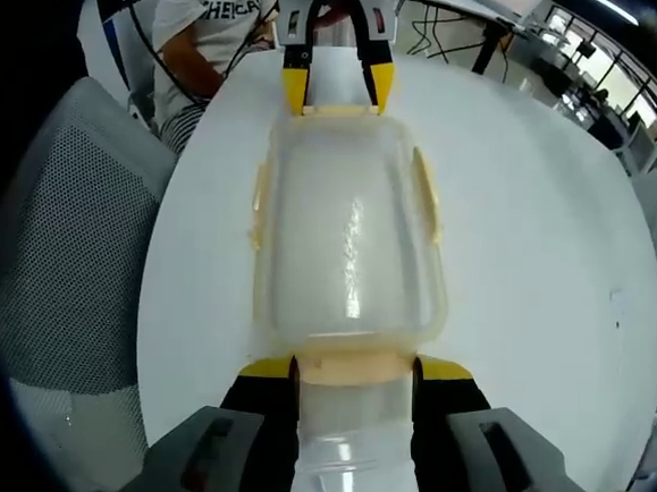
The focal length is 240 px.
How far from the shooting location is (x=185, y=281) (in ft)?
0.57

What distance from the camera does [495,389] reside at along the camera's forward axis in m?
0.14

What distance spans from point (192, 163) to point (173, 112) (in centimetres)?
44.4

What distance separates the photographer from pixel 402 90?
0.27 metres

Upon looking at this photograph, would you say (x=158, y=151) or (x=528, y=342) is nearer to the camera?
(x=528, y=342)

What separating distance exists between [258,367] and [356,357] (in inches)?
1.94

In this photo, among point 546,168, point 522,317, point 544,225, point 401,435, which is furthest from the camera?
point 546,168

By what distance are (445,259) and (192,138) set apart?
11.79 inches

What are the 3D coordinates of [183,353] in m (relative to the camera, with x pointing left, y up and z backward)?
(0.117, -0.083, -0.151)

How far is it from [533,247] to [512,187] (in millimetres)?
75

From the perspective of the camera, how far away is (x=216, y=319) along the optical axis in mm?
162

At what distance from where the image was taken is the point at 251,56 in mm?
320

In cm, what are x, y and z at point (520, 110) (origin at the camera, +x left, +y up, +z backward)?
(-35.0, 26.2, -28.7)

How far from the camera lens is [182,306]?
0.17 metres

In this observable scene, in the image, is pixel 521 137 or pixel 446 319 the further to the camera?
pixel 521 137

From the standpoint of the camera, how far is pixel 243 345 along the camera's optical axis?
6.13 inches

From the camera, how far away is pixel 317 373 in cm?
10.9

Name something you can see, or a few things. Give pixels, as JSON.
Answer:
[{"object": "white shirt", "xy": [210, 23]}]
